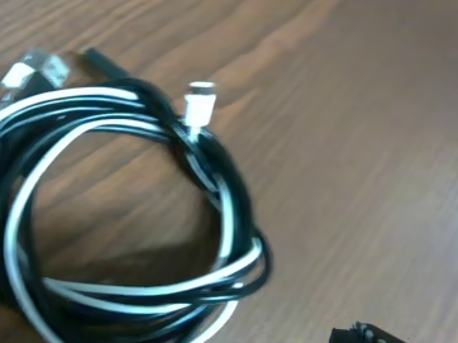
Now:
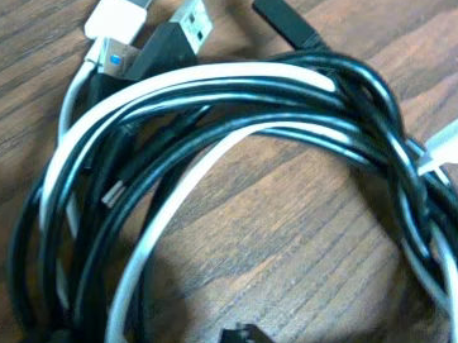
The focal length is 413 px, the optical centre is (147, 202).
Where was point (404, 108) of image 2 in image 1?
[220, 111]
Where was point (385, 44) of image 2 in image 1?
[206, 76]
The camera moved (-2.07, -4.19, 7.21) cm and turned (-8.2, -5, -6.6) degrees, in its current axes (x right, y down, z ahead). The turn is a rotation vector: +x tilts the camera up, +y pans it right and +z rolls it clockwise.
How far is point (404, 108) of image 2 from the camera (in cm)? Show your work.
In image 1: (220, 111)
Lens distortion: small
Without the rotation = (220, 111) rotated by (8.2, 5, 6.6) degrees = (276, 56)
Shift in x = 276 - 404 = -128 px
Pixels from centre = 276 - 147 = 129 px
Depth = (focal length * move right - pixels from centre * move ahead) / shift = (413 * (-2.07) - 129 * 7.21) / (-128) = (-854.91 - 930.09) / (-128) = -1785 / (-128) = 13.9 cm
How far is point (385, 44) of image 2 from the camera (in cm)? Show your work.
In image 1: (206, 76)
Lens distortion: small
Without the rotation = (206, 76) rotated by (8.2, 5, 6.6) degrees = (267, 16)
Shift in x = 267 - 385 = -118 px
Pixels from centre = 267 - 147 = 120 px
Depth = (focal length * move right - pixels from centre * move ahead) / shift = (413 * (-2.07) - 120 * 7.21) / (-118) = (-854.91 - 865.2) / (-118) = -1720.11 / (-118) = 14.6 cm
